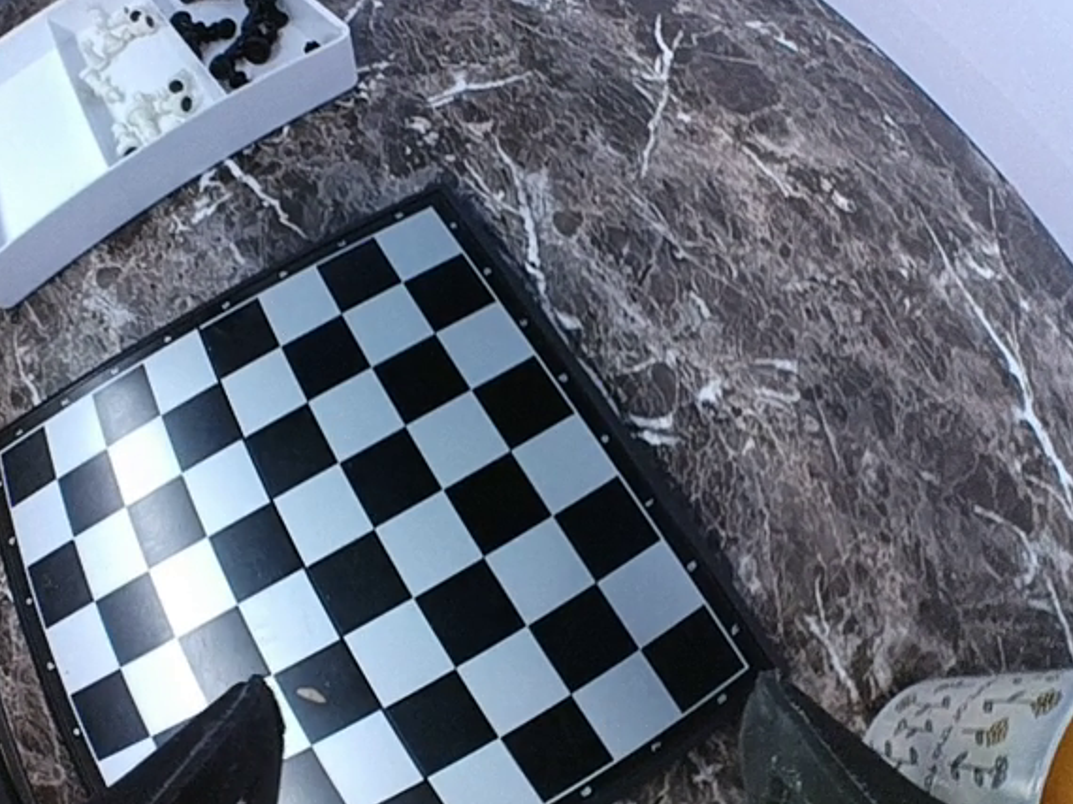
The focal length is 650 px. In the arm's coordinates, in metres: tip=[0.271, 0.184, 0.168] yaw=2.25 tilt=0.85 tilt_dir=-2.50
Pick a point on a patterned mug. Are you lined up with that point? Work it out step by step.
Patterned mug: pixel (976, 742)
Going straight down, the gripper lands at: (496, 687)
Error right in the picture ≈ 0.159 m
Error up in the picture ≈ -0.034 m
Picture right, in the arm's axes = (cos(yaw), sin(yaw)) = (cos(2.25), sin(2.25)) = (-0.628, 0.778)
Picture up, in the arm's axes = (-sin(yaw), cos(yaw)) = (-0.778, -0.628)
Move = error right × picture right + error up × picture up = 0.159 × (-0.628, 0.778) + (-0.034) × (-0.778, -0.628) = (-0.073, 0.145) m
Target = tip + move = (0.271, 0.184) + (-0.073, 0.145) = (0.198, 0.329) m
Distance to move = √((-0.073)² + 0.145²) = 0.162 m
Lined up (within 0.02 m)? 0.162 ≥ 0.02, so no
